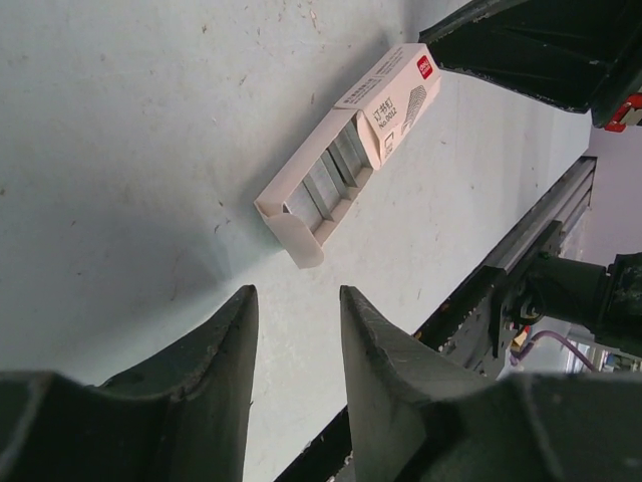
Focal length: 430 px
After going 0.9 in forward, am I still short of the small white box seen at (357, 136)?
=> Yes
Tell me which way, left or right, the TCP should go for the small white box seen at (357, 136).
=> Right
